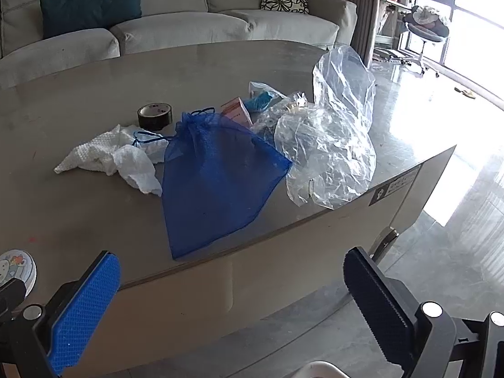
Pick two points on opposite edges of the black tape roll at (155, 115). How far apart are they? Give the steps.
Real span ≈ 4.8 cm
Edges: (137, 119), (172, 115)
Span in pixels = √((172 − 137)² + (119 − 115)²) = 35 px
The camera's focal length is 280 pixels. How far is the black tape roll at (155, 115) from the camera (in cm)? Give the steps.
Distance from the camera = focal length × real span ÷ span in pixels = 280 × 4.8 ÷ 35 = 38.4 cm
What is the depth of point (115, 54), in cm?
114.8
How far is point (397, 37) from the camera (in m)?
2.958
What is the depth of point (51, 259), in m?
0.195
